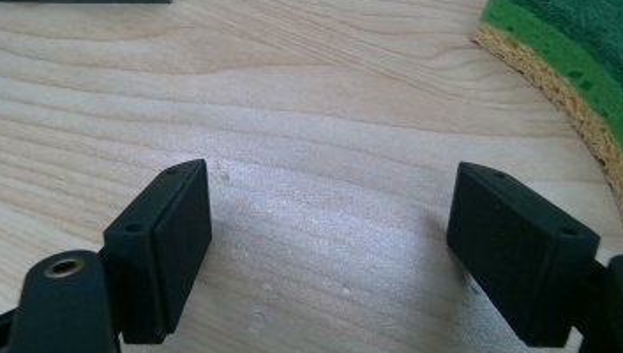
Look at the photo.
distance from camera to the sponge seen at (595, 69) in metres? Just the number.

0.114

If I'm looking through this camera, how far away is point (525, 244) in metres? Just the number.

0.070

Work out how far point (0, 223) is from the camera's viewpoint. Use metres. Just the number.

0.104

Measure how far point (0, 223) and the sponge seen at (595, 69) are from each other. Use metres. Just the number.

0.176

What's the difference between how far point (622, 7) is and how far point (597, 315) is from the camera in metres? Just the number.

0.049

Of point (260, 325) and point (69, 71), which is a longer way from the camera?

point (69, 71)

